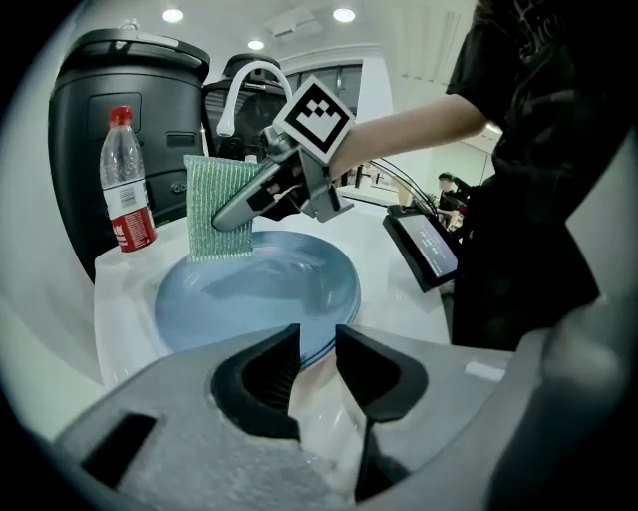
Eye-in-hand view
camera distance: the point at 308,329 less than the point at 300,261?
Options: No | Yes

Yes

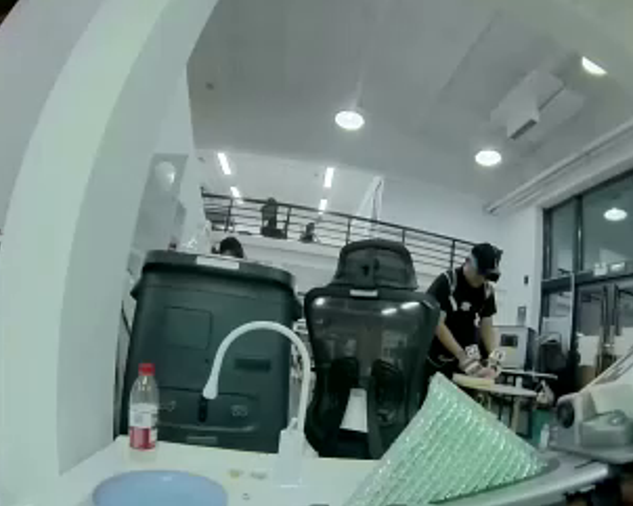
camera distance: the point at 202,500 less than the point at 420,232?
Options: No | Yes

Yes

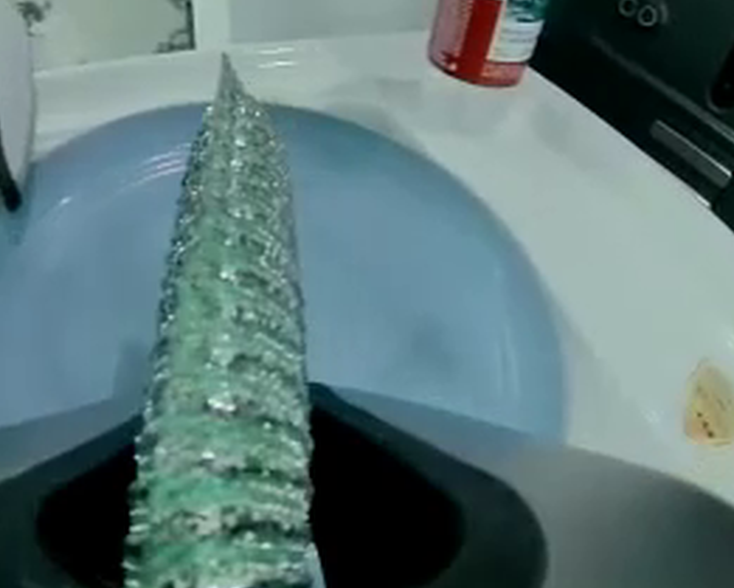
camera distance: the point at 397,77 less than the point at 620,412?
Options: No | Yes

No

